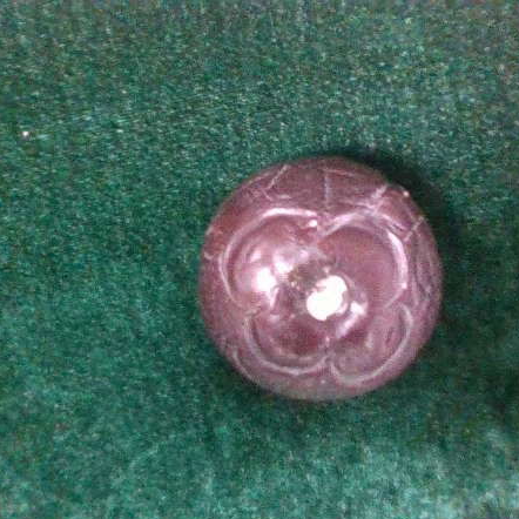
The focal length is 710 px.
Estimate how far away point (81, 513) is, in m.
0.220
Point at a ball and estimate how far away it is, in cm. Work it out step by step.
Pixel: (321, 281)
Edge pixels: (200, 278), (442, 278)
Apparent size = 442 - 200 = 242 px
True size ≈ 5.6 cm
Distance = focal length * true size / apparent size = 710 * 5.6 / 242 = 16.4 cm
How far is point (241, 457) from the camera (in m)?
0.217
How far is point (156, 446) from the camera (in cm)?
21.6
